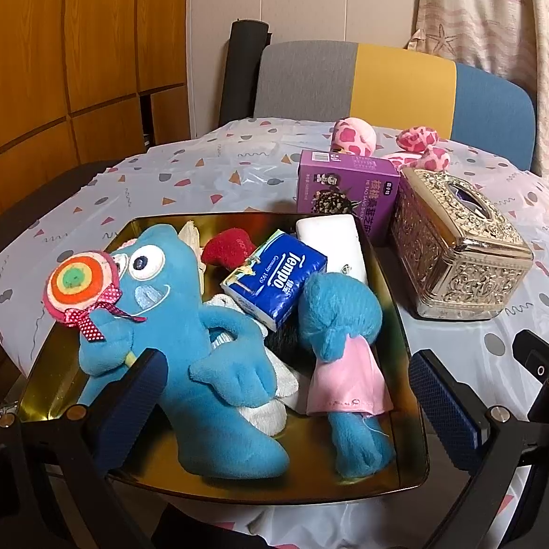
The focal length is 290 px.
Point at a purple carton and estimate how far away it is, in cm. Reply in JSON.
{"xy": [347, 193], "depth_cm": 32.3}
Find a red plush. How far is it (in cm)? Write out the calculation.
Location: (229, 248)
Endpoints: (213, 265), (246, 232)
Apparent span = √((246 - 213)² + (265 - 232)²) = 47 px
Actual span ≈ 4.8 cm
Distance from the camera = focal length · actual span / apparent span = 290 · 4.8 / 47 = 29.6 cm
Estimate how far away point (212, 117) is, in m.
1.363
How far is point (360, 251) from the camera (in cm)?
27.2
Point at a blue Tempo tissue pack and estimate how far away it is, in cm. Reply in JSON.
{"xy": [276, 276], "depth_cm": 22.2}
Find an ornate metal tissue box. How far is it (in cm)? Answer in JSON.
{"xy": [455, 243], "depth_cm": 21.5}
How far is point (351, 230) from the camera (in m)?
0.274
